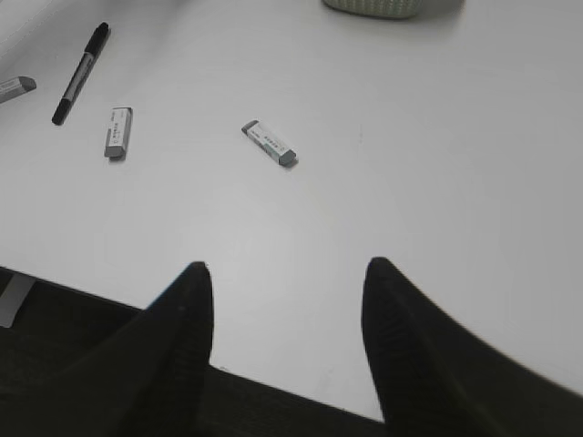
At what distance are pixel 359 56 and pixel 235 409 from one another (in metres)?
0.806

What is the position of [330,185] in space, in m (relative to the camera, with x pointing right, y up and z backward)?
(0.032, 0.015, -0.393)

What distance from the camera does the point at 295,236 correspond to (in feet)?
1.215

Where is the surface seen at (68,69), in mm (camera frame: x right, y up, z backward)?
(-237, 140, -477)

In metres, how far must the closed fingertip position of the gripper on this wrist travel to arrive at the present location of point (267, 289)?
0.233

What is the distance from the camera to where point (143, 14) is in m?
0.516

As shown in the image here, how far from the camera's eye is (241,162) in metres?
0.410

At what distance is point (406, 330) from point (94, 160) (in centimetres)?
39.6

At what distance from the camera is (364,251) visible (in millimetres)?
361

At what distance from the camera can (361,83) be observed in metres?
0.451

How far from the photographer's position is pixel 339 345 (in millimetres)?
326

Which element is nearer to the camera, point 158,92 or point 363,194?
point 363,194

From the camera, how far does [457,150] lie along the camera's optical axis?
405 mm

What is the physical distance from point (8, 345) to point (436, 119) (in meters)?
1.113

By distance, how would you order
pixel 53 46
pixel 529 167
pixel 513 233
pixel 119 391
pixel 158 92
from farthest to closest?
pixel 53 46 → pixel 158 92 → pixel 529 167 → pixel 513 233 → pixel 119 391

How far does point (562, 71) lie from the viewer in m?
0.445

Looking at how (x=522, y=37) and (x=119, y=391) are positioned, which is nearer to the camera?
(x=119, y=391)

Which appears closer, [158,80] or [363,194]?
[363,194]

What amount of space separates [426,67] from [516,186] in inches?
6.00

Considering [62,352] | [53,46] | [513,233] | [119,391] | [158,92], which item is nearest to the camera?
[119,391]

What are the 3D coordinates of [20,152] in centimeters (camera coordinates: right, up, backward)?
(-25.8, 4.7, -42.6)

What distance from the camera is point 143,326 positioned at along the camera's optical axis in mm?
85

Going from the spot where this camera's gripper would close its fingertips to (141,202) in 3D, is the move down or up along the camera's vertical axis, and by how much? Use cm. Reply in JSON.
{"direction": "up", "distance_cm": 2.5}

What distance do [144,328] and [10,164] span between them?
413 millimetres

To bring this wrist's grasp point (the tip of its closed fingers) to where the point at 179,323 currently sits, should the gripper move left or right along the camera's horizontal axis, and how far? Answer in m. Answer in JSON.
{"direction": "left", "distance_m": 0.021}

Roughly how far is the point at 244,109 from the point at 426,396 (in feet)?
1.287

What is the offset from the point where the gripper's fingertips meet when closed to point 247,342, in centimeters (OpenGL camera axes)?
(-3.3, -7.8, -20.9)
